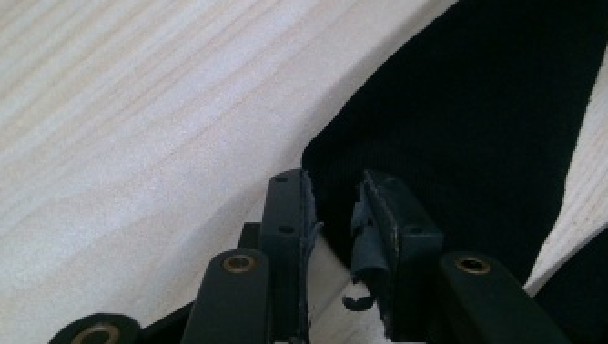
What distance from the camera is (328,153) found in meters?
0.10

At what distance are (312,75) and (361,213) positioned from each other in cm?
5.4

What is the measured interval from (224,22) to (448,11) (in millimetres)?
72

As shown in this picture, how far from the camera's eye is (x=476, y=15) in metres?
0.12

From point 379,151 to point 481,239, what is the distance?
0.03 meters

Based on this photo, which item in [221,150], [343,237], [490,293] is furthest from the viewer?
[221,150]

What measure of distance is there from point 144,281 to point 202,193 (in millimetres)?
29

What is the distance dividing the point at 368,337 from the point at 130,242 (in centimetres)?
7.1

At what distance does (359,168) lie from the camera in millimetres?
101

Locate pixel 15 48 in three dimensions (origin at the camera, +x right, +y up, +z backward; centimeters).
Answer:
(-8.9, 3.8, -12.1)

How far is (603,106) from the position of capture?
133mm

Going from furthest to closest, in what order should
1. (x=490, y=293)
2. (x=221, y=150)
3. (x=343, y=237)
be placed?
(x=221, y=150)
(x=343, y=237)
(x=490, y=293)

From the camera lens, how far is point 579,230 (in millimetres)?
118

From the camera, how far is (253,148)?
0.391 ft

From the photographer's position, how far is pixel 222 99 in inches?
4.82

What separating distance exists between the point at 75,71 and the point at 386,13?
0.10 meters

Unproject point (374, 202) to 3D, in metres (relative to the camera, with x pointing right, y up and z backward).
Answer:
(0.016, -0.007, -0.089)

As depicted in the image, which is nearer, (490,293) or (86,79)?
(490,293)

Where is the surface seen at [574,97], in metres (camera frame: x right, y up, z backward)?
(0.080, 0.022, -0.118)

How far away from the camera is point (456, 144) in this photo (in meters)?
0.11

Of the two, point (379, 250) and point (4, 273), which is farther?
point (4, 273)

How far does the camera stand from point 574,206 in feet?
0.40

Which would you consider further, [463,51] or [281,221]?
[463,51]
